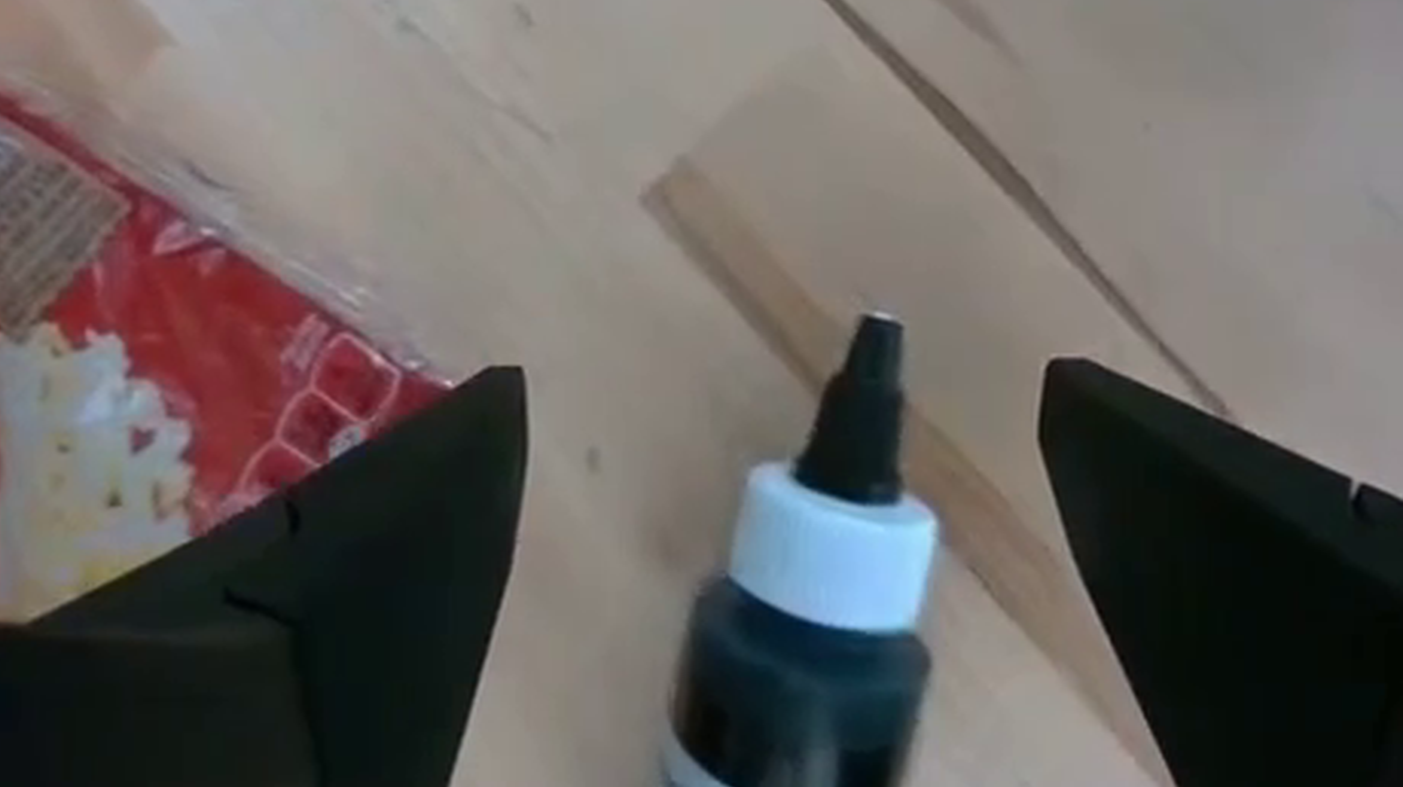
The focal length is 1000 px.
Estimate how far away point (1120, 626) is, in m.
0.091
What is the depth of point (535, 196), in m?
0.165
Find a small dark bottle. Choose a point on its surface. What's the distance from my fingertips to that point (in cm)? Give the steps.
Where the fingertips would meet: pixel (813, 417), depth ≈ 10.9 cm
Small dark bottle: pixel (803, 626), depth ≈ 12.7 cm
Ahead = object depth − fingertip depth = 12.7 − 10.9 = 1.8 cm
Right of the fingertips ≈ 0.1 cm
Down from the fingertips ≈ 3.0 cm
Distance = √(ahead² + right² + down²) = √(1.8² + 0.1² + 3.0²) = 3.5 cm
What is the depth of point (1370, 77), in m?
0.143
